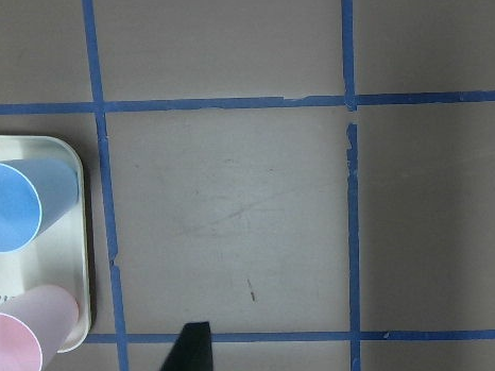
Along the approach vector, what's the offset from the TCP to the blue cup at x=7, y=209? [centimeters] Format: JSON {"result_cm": 29.1}
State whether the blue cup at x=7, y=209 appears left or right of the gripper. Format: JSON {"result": "left"}
